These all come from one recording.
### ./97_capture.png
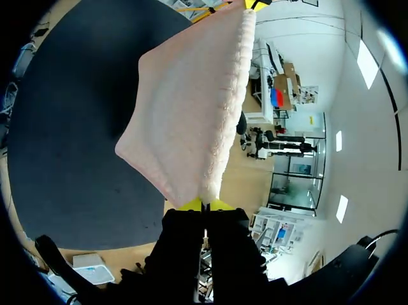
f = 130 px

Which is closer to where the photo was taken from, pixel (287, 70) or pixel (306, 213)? pixel (287, 70)
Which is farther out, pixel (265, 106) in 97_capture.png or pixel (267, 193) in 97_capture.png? pixel (267, 193) in 97_capture.png
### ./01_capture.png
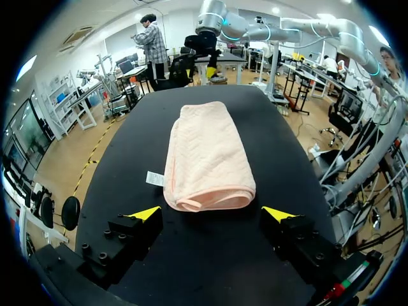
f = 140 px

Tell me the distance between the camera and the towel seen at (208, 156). approximately 0.28 meters
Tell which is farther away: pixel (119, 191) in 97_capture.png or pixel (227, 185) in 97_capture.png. pixel (227, 185) in 97_capture.png
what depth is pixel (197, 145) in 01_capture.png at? approximately 0.31 meters
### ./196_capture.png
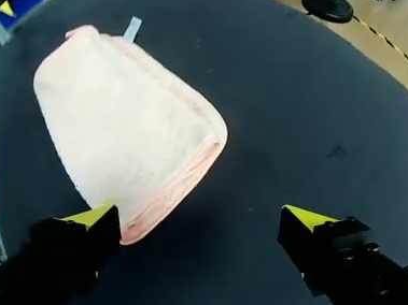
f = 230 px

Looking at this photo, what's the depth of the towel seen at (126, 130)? approximately 0.27 meters
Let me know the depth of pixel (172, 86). approximately 0.30 meters
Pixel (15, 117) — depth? approximately 0.37 meters
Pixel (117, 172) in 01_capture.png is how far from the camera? approximately 0.32 meters
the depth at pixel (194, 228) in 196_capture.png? approximately 0.24 meters
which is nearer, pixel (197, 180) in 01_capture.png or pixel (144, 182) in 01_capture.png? pixel (197, 180) in 01_capture.png
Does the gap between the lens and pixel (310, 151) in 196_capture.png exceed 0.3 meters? nope
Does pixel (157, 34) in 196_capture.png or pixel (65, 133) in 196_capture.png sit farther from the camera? pixel (157, 34) in 196_capture.png
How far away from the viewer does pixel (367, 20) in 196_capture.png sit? approximately 1.27 meters
